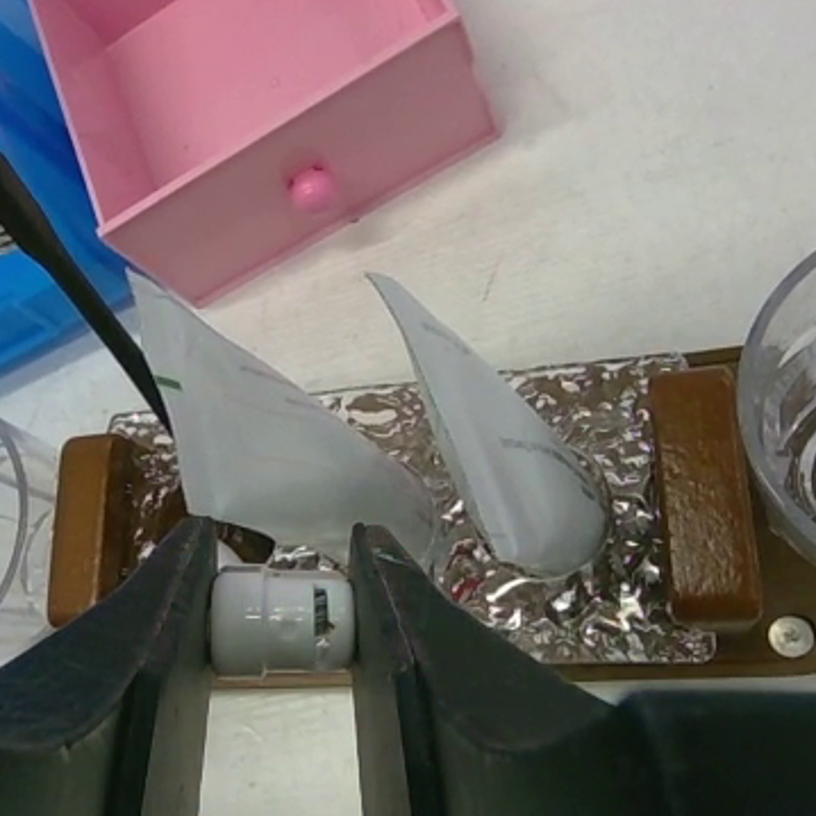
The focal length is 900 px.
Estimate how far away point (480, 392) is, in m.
0.151
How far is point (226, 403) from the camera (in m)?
0.170
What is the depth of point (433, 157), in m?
0.359
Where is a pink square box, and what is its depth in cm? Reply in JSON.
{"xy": [262, 51], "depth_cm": 41.5}
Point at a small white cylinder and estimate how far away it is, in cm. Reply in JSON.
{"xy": [276, 619], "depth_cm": 12.7}
